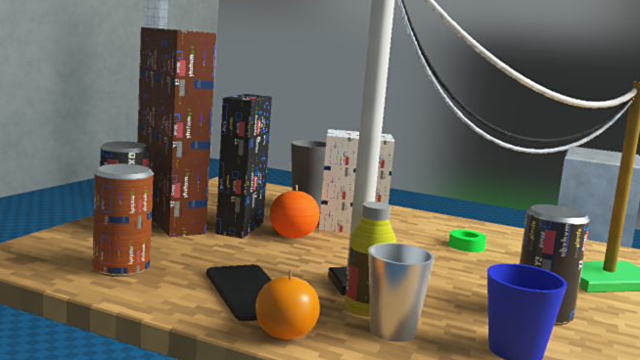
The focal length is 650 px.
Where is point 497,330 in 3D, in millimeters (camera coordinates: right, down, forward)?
(171, 144, 634)

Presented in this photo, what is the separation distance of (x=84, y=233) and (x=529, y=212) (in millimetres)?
585

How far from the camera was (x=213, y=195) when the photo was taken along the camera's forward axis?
116.2 cm

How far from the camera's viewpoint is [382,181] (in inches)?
38.70

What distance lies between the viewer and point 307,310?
61.7 centimetres

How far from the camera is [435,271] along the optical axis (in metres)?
0.86

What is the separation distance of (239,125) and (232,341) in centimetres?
36.1

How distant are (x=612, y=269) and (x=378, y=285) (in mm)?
403

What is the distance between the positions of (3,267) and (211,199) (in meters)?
0.43

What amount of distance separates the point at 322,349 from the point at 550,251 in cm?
27.2

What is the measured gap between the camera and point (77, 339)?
247.2cm

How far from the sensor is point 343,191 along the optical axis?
98.8 cm

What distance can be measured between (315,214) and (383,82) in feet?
0.90

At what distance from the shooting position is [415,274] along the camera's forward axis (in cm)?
63.0

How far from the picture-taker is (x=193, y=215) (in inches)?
36.26

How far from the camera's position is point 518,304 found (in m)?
0.61

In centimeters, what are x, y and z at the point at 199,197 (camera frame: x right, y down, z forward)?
(-17.1, 2.4, 91.9)

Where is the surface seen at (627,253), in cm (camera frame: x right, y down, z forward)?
(47.6, 11.4, 101.8)
